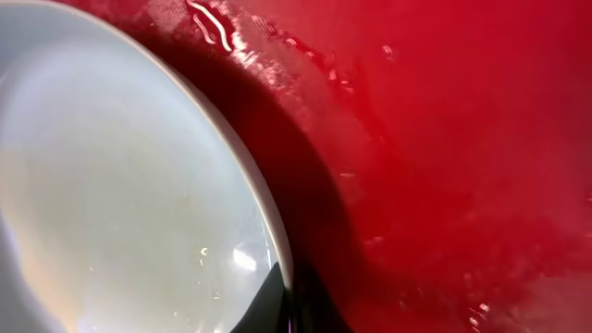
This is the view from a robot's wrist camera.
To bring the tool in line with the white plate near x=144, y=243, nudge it left.
